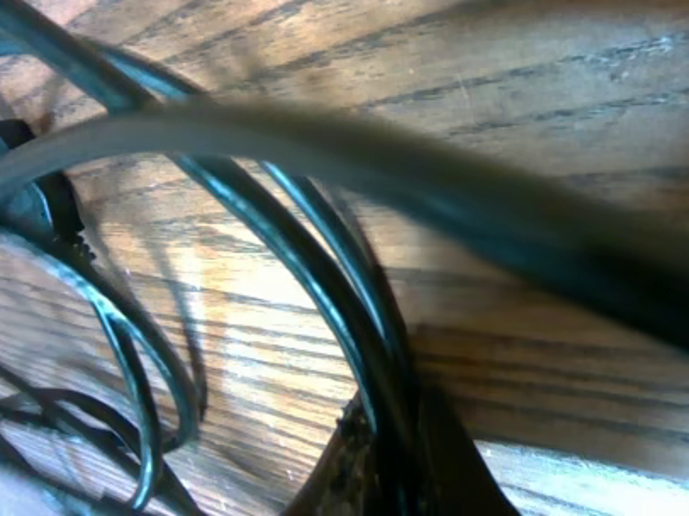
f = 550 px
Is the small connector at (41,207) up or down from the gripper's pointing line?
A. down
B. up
B
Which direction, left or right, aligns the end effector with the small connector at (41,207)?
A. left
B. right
A
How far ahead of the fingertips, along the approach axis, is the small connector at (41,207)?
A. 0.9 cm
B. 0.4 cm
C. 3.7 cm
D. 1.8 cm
C
